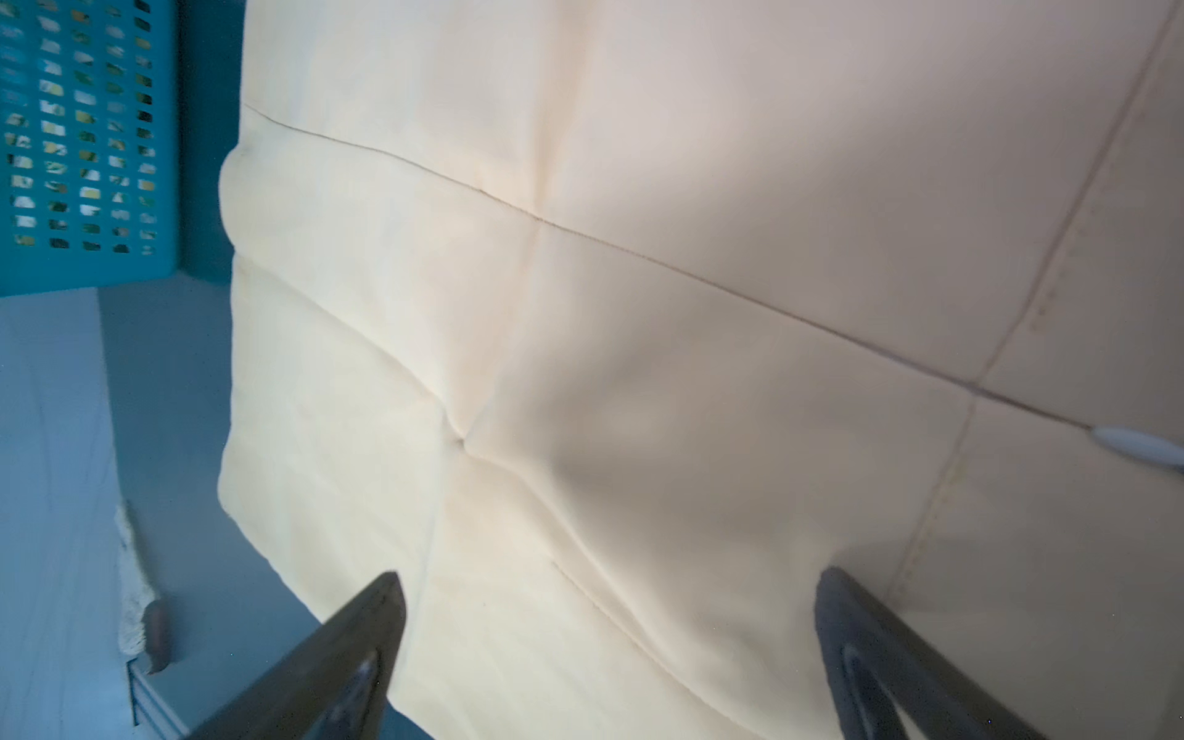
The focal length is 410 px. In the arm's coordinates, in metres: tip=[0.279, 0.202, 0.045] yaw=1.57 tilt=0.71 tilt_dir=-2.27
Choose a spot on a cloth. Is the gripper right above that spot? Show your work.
Cloth: at (647, 263)
Going straight down, the gripper lands at: (662, 539)
Offset right in the picture ≈ -0.001 m
Offset up in the picture ≈ 0.075 m
Picture right, in the arm's axes = (cos(yaw), sin(yaw)) = (cos(1.57), sin(1.57)) = (0.001, 1.000)
Picture up, in the arm's axes = (-sin(yaw), cos(yaw)) = (-1.000, 0.001)
Move = offset right · picture right + offset up · picture up = -0.001 · (0.001, 1.000) + 0.075 · (-1.000, 0.001) = (-0.075, -0.001) m
Goal = tip + move = (0.279, 0.202) + (-0.075, -0.001) = (0.204, 0.201) m
Length of the move = √((-0.075)² + (-0.001)²) = 0.075 m
Lined up (within 0.02 m)? 0.075 ≥ 0.02, so no
